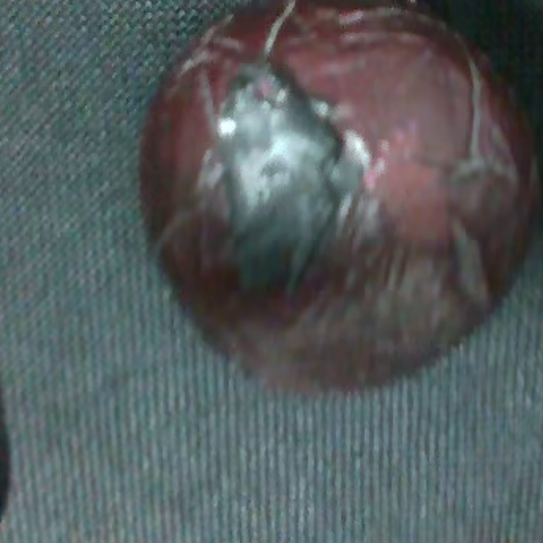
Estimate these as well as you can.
Along the viewing direction, how far away is the maroon ball?
Answer:
About 11.9 cm
Is the maroon ball small enough across to fit a 7.6 cm opening?
Answer:
Yes
